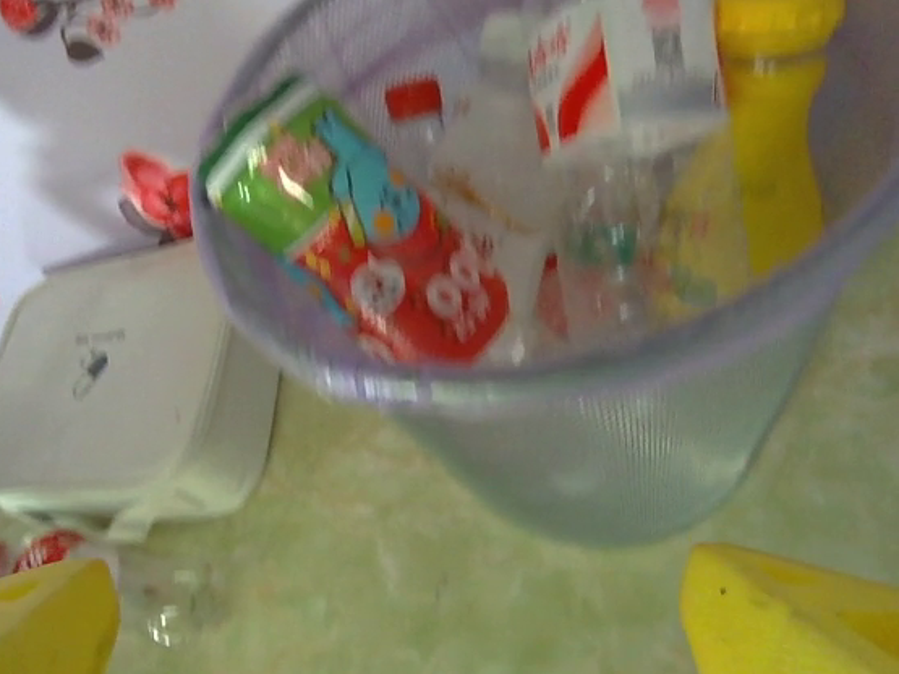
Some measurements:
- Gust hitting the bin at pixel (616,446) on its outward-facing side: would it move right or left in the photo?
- Left
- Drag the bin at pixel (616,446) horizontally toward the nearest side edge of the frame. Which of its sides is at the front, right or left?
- Right
